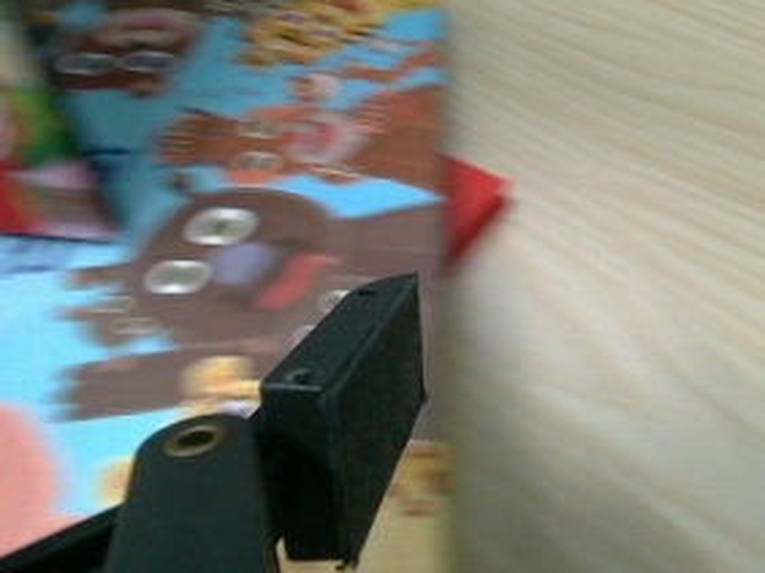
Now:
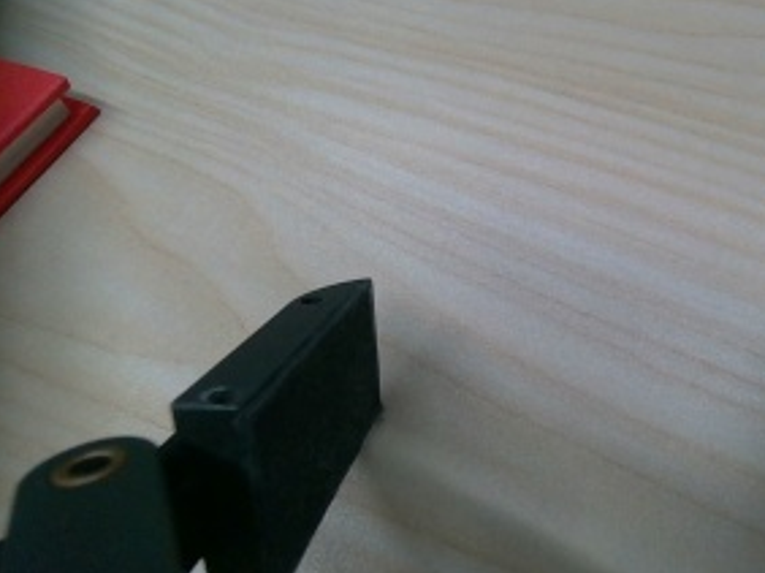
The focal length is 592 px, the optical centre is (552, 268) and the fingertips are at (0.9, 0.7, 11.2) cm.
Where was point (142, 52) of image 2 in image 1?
[539, 167]
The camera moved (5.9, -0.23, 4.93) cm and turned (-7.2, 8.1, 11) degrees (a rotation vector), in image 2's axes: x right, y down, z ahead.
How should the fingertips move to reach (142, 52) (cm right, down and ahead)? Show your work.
In image 1: (539, 167)
Lens distortion: small
Corrected for the turn = (539, 167) rotated by (7.2, -8.1, -11) degrees = (426, 99)
Disparity in x = 426 − 142 = 284 px
Pixels from centre = 426 − 552 = -126 px
Depth = (focal length × move right − pixels from centre × move ahead) ÷ disparity = (592 × 5.9 − (-126) × 4.93) ÷ 284 = (3492.8 − (-621.18)) ÷ 284 = 4113.98 ÷ 284 = 14.5 cm
Right of the camera ≈ -10.2 cm
Down from the camera ≈ -5.3 cm
From the fingertips = (right, down, depth) − fingertips = (-10.2, -5.3, 14.5) − (0.9, 0.7, 11.2) = (-11.1, -6.0, 3.3) cm
Between the fingers? no
